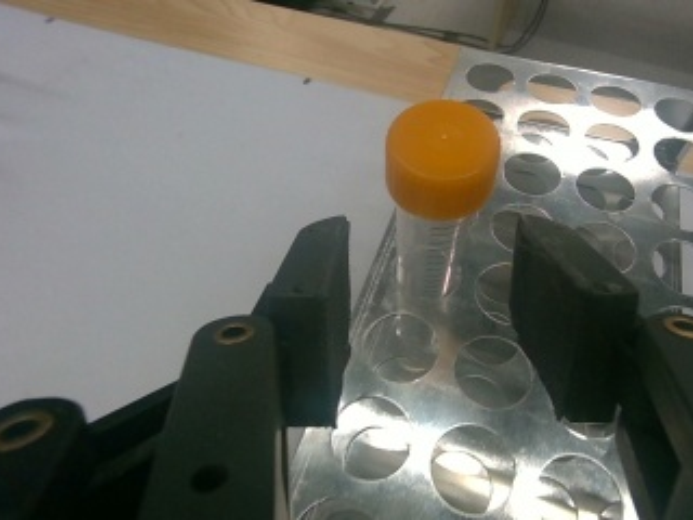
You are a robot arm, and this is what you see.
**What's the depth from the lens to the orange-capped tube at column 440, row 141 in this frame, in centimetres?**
Somewhere near 8.4 centimetres.

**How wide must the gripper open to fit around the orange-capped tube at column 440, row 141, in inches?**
Roughly 0.7 inches.

